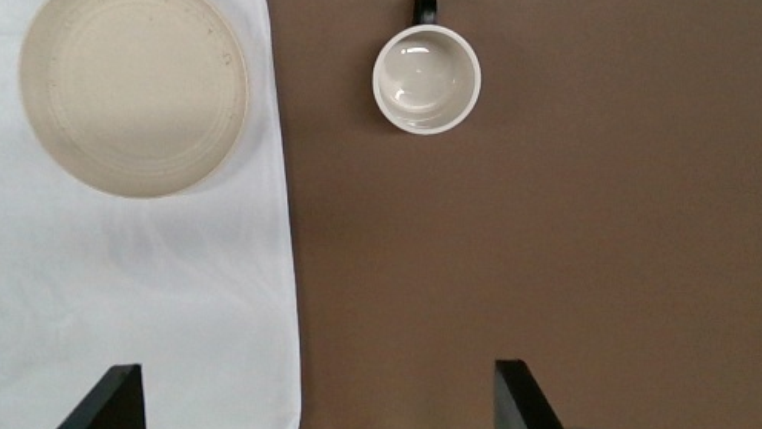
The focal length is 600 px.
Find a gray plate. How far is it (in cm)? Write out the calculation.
Location: (134, 82)
Opposite edges: (20, 83), (248, 83)
Span in the image = 248 - 20 = 228 px
Real span ≈ 22.5 cm
Distance = focal length * real span / span in the image = 600 * 22.5 / 228 = 59.2 cm
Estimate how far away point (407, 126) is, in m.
0.576
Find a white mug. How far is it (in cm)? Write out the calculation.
Location: (427, 79)
Opposite edges: (396, 127), (455, 33)
Span in the image = sqrt((455 - 396)^2 + (127 - 33)^2) = 111 px
Real span ≈ 10.4 cm
Distance = focal length * real span / span in the image = 600 * 10.4 / 111 = 56.2 cm
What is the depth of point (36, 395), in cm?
67.4
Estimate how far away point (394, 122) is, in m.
0.576
